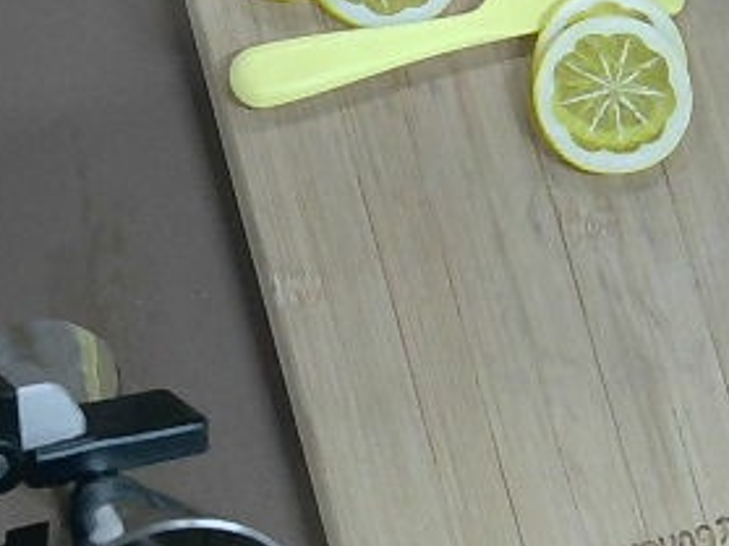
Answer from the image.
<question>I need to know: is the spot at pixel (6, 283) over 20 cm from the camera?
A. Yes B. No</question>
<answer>A</answer>
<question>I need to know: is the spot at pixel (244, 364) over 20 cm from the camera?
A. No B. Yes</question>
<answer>B</answer>
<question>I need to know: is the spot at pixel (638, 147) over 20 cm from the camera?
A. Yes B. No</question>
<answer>A</answer>
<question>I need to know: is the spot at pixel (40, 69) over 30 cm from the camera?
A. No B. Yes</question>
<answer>B</answer>
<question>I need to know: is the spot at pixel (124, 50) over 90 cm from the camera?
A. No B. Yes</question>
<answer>A</answer>
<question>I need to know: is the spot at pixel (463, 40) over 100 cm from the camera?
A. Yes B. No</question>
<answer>B</answer>
